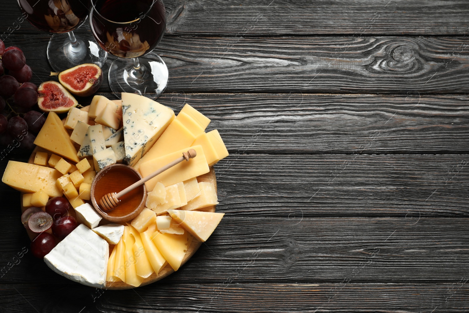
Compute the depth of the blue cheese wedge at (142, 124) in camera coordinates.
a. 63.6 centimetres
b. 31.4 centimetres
a
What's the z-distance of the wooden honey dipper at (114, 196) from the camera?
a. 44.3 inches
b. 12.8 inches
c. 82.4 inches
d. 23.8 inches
d
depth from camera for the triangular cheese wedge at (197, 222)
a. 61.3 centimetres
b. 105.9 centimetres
a
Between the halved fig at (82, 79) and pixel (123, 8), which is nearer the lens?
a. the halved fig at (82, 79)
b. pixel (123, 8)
b
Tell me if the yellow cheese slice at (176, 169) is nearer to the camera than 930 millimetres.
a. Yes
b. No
a
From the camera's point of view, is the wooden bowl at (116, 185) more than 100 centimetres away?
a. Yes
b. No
b
